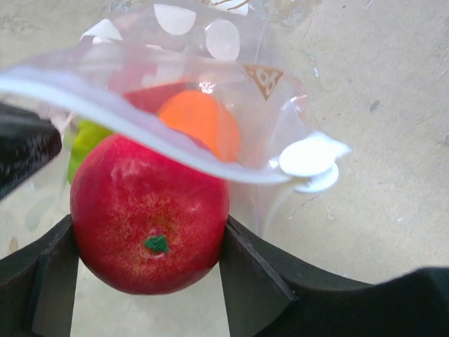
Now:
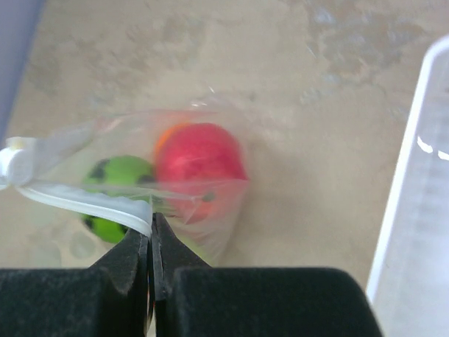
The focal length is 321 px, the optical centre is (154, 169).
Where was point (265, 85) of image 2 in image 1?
[398, 97]
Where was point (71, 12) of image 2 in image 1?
out of view
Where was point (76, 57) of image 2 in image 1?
out of view
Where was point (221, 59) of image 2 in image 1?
[344, 34]
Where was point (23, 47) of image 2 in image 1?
out of view
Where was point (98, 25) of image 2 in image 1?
out of view
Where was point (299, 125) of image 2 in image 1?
[430, 172]
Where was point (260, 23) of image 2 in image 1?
[421, 7]
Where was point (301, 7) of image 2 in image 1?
out of view
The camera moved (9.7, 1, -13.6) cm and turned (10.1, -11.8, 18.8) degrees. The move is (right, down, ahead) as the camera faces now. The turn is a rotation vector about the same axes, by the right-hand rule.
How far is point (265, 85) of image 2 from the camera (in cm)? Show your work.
Same point in image 1: (398, 97)
Lens distortion: small
Without the rotation = (398, 97) rotated by (-10.1, 11.8, -18.8) degrees = (470, 50)
Disparity in x = 470 - 265 = 205 px
Pixels from centre = 470 - 154 = 316 px
Depth = (focal length * move right - pixels from centre * move ahead) / disparity = (321 * 9.7 - 316 * (-13.6)) / 205 = (3113.7 - (-4297.6)) / 205 = 7411.3 / 205 = 36.2 cm
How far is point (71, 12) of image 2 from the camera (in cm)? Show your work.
Same point in image 1: out of view, so can't triangulate
Depth: about 59.1 cm
